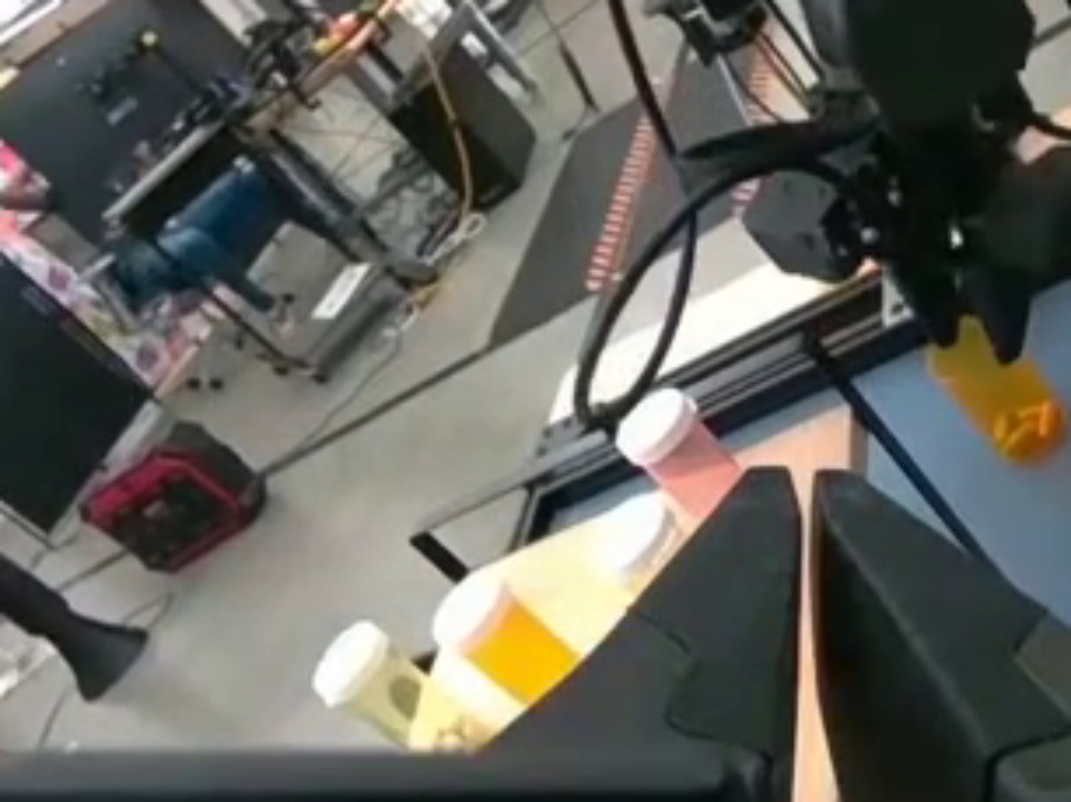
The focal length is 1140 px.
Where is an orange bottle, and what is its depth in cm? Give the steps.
Position in the image: (1006, 397)
Edge pixels: (958, 338), (1052, 452)
Apparent span = √((1052 - 958)² + (452 - 338)²) = 148 px
Physical span ≈ 7.2 cm
Distance from the camera = focal length × physical span / apparent span = 1140 × 7.2 / 148 = 55.5 cm
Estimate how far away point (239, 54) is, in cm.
414.8
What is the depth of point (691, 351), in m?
0.818
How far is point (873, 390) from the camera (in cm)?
66.5
